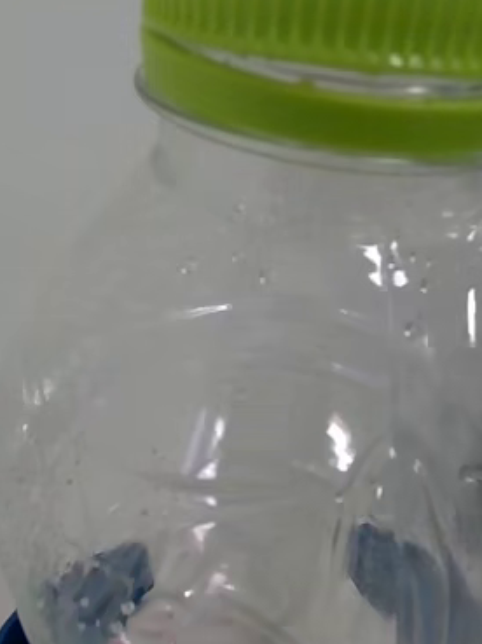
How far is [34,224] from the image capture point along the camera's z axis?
0.953 feet

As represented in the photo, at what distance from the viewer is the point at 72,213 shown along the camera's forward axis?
0.31 meters

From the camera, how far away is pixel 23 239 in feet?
0.95

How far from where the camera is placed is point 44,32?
27.3 cm

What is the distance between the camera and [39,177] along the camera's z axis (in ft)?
0.94

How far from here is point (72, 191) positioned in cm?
30.4

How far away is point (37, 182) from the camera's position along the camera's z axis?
287 millimetres

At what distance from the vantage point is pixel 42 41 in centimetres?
27.3
